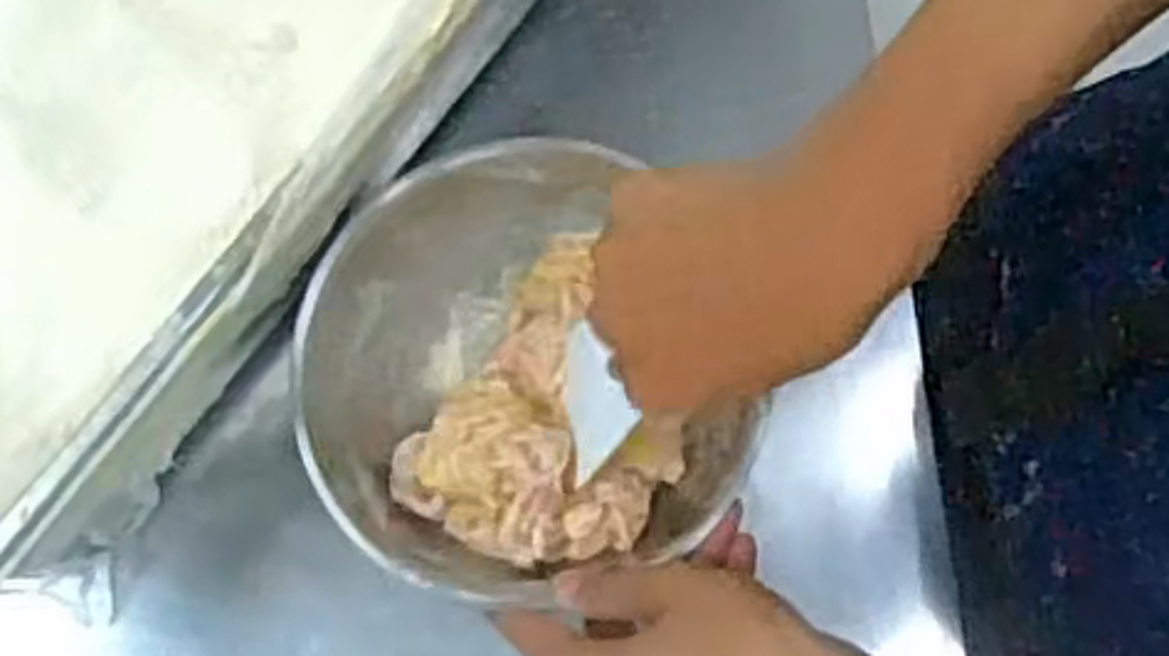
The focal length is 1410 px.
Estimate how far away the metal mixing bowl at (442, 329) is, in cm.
62.2
